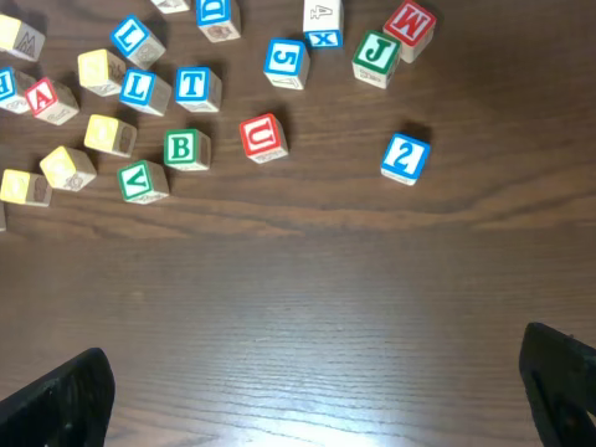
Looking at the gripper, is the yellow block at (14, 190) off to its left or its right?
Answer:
Left.
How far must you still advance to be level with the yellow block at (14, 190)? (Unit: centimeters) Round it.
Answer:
28 cm.
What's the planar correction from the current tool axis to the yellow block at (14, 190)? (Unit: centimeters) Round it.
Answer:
Left 27 cm; down 6 cm.
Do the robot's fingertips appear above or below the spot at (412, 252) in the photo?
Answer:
Below.
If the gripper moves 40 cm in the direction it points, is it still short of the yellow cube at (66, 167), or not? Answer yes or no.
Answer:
No.
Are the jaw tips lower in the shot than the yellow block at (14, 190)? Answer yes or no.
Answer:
Yes.
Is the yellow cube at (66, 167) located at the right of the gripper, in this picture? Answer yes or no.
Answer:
No.
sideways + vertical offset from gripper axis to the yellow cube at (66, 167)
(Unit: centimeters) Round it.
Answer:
Left 22 cm; down 4 cm.
